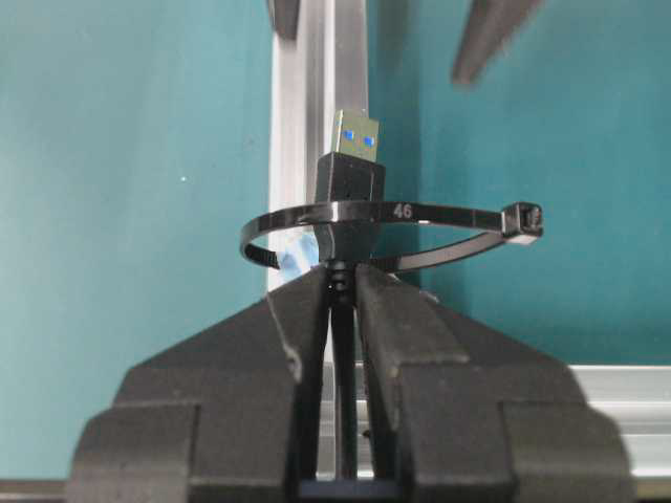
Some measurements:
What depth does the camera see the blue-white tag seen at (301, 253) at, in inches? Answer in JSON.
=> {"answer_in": 7}
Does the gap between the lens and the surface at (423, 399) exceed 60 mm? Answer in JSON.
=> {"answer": true}
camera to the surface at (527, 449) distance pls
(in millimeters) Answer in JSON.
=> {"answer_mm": 78}
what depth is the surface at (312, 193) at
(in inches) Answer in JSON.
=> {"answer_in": 8}
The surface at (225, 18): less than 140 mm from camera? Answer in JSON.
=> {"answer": false}
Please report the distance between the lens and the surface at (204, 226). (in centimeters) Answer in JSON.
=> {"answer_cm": 22}
